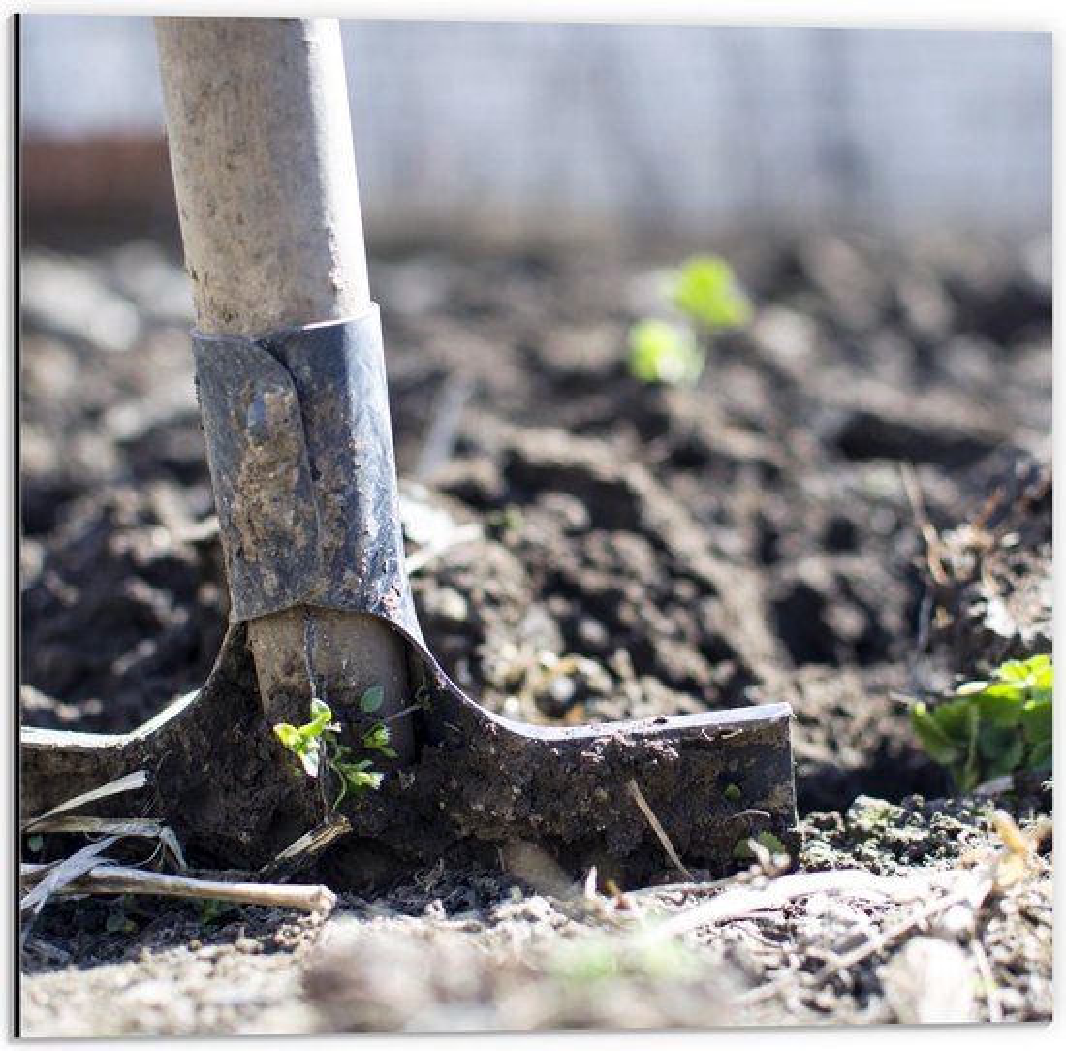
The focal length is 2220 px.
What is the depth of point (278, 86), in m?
0.487
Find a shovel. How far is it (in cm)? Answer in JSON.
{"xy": [353, 553], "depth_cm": 50.4}
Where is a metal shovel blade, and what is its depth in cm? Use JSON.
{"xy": [440, 784], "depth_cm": 51.9}
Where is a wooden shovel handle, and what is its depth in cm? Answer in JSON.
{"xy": [278, 268], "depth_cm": 49.3}
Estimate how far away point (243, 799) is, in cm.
51.8
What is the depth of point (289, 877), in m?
0.515
